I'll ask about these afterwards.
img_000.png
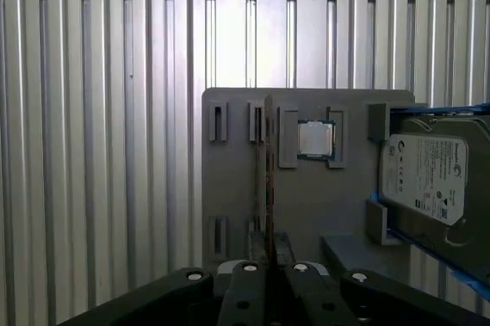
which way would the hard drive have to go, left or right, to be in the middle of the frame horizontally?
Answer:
left
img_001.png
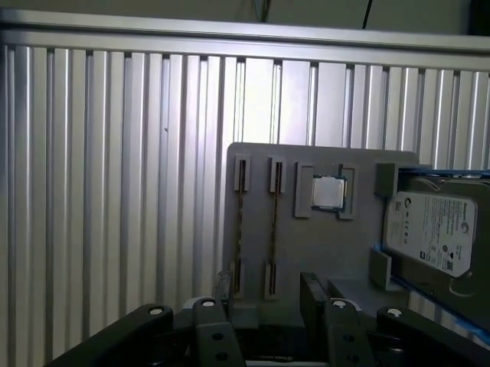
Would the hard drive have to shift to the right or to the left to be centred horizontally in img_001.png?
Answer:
left
